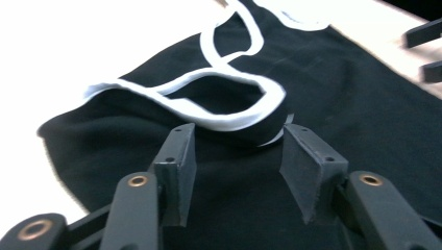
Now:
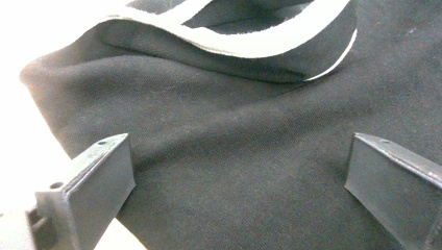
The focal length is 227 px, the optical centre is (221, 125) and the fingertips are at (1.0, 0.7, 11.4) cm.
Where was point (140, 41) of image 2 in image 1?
[135, 105]
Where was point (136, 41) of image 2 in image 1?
[131, 105]
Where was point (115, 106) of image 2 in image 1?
[110, 155]
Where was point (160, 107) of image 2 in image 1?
[146, 158]
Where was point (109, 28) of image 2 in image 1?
[111, 94]
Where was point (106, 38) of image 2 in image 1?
[107, 101]
